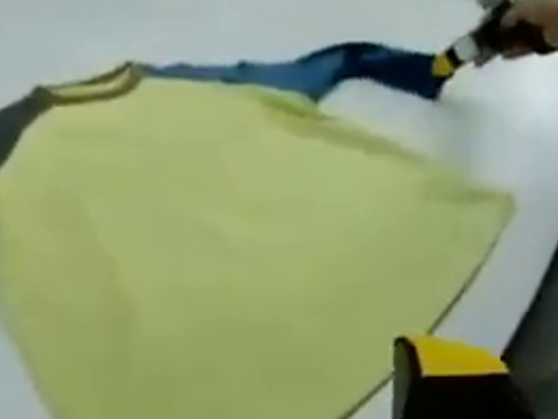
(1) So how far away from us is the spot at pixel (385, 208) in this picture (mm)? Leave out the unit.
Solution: 348
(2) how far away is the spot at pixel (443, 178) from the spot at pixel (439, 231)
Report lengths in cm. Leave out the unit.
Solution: 7.8
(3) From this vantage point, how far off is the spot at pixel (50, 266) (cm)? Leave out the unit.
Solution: 25.6
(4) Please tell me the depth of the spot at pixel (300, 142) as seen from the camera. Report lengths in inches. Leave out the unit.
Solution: 16.2
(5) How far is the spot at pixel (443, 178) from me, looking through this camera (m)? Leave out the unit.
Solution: 0.390
